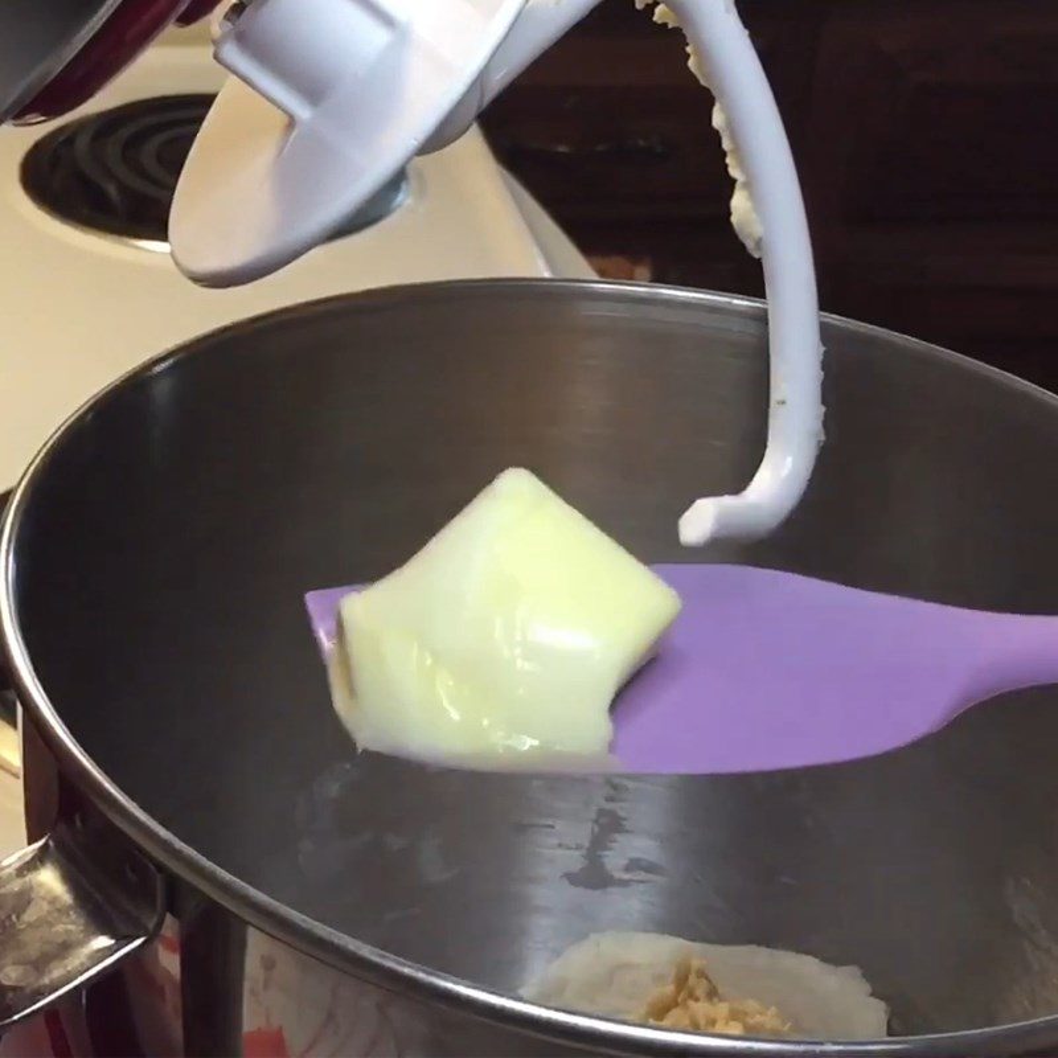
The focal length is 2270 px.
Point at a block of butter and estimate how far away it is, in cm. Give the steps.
Location: (500, 636)
Opposite edges: (339, 710), (648, 570)
Span in the image = √((648 - 339)² + (710 - 570)²) = 339 px
Physical span ≈ 6.3 cm
Depth = focal length · physical span / span in the image = 2270 · 6.3 / 339 = 42.2 cm
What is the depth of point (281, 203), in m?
0.332
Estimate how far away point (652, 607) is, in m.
0.426
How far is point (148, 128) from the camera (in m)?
0.583
